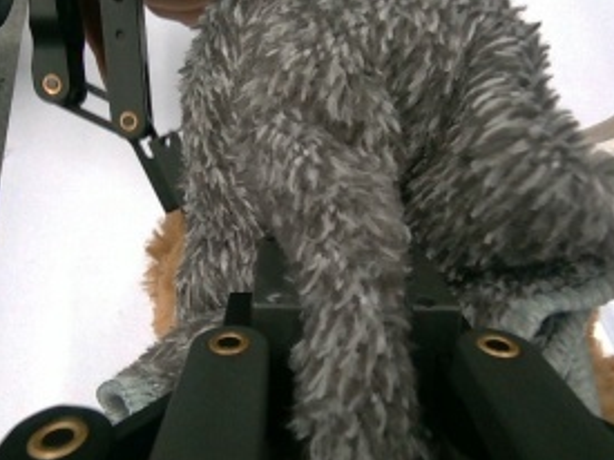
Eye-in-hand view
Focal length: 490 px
What's the camera depth reading for the spot at (398, 112)? Give it in cm. A rough figure will do.
Answer:
9cm
camera to the spot at (260, 360) distance pls
Give it in cm. A rough figure will do.
Answer:
7cm
What's the distance from my viewpoint to the spot at (5, 333)? Give it in cm. A rough figure will do.
Answer:
22cm
Could you estimate how far the spot at (246, 217) is from the camera? Give it in cm. A rough figure will do.
Answer:
10cm
How far is the spot at (110, 3) from me, looking through this camera? Give it in cm. A rough figure will do.
Answer:
13cm
